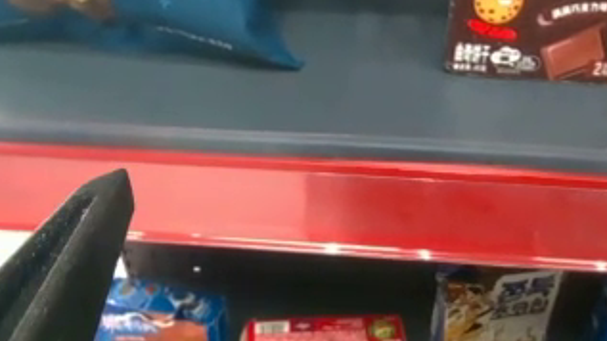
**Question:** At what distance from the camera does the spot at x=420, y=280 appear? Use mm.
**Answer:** 642

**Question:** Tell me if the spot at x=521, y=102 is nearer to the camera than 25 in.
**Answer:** Yes.

